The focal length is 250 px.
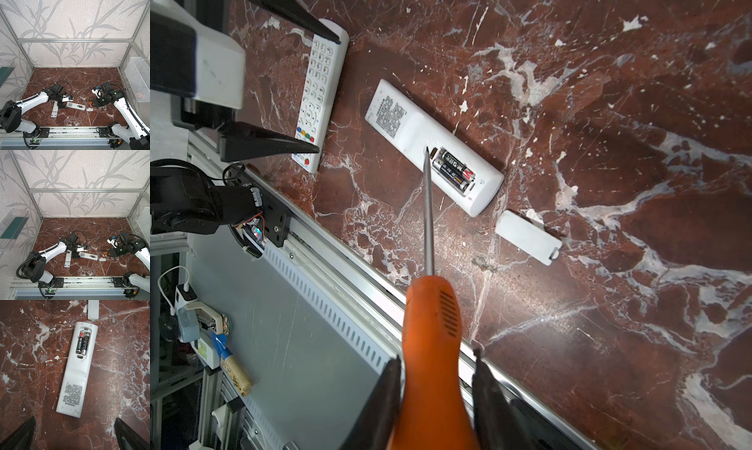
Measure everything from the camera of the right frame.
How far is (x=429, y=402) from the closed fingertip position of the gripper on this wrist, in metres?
0.03

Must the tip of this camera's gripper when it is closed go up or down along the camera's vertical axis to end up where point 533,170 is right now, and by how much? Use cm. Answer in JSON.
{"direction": "up", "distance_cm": 9.9}

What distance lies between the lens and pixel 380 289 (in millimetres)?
345

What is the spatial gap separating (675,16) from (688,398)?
0.27 meters

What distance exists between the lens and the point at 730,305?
19.8 cm

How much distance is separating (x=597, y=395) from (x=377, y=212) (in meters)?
0.30

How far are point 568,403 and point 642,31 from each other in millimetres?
305

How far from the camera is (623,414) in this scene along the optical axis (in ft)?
0.77

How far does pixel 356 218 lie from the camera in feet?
1.15

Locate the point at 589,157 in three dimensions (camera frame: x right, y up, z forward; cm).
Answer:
(11.6, 5.3, 22.6)

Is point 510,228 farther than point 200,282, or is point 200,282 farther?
point 200,282

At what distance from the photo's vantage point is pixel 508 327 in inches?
10.68

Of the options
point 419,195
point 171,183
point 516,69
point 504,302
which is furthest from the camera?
point 171,183

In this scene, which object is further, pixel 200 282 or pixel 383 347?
pixel 200 282

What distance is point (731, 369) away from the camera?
20.1 cm

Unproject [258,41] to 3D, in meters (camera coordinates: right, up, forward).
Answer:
(-0.325, 0.290, 0.409)

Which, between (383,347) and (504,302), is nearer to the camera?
(504,302)

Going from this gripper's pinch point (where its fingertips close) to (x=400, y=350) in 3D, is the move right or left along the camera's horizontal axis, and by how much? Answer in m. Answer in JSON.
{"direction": "left", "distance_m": 0.061}

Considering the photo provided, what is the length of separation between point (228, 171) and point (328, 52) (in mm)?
343

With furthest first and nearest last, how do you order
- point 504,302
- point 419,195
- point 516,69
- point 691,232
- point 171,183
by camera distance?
1. point 171,183
2. point 419,195
3. point 504,302
4. point 516,69
5. point 691,232

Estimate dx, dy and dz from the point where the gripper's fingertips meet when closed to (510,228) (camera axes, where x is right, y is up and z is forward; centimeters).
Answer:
(6.4, 4.8, 16.1)

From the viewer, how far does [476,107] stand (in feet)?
0.86

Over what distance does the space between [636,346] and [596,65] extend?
0.22m

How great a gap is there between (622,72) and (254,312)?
67.9 cm

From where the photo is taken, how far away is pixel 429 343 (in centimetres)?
7.7

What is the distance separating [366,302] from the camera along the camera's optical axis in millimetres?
359

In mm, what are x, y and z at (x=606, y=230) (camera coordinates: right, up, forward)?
(130, -4, 226)
